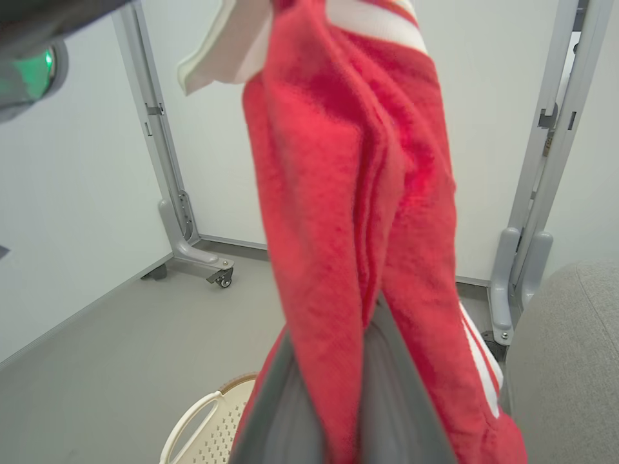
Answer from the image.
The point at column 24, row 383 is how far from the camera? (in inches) 28.5 in
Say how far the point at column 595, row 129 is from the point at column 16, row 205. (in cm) 115.0 cm
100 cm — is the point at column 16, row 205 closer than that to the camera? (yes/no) yes
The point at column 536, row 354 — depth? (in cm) 39.9 cm
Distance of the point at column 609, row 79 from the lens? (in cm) 52.4 cm
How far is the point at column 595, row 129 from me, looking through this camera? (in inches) 22.2 in
